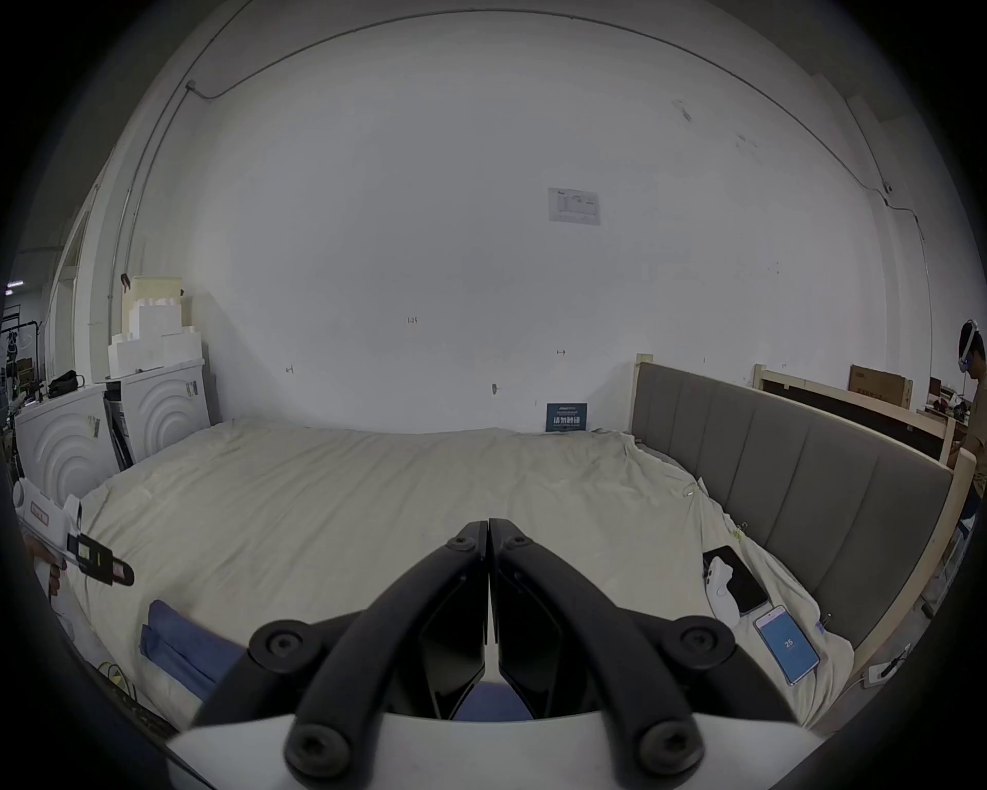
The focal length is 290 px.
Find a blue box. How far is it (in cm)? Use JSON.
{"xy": [560, 415], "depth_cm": 123.5}
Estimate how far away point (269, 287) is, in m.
1.100
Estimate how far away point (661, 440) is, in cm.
86.5
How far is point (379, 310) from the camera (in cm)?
114.0
